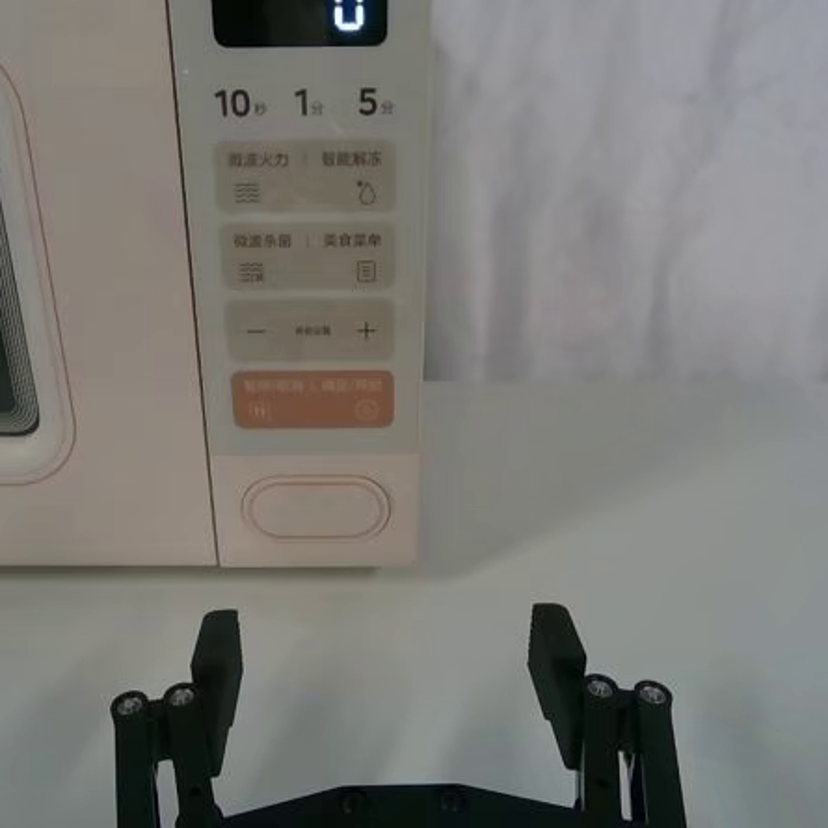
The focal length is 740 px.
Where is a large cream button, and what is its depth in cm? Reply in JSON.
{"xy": [317, 507], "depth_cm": 28.5}
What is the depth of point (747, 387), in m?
0.50
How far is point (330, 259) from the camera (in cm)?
24.7
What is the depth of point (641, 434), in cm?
43.4
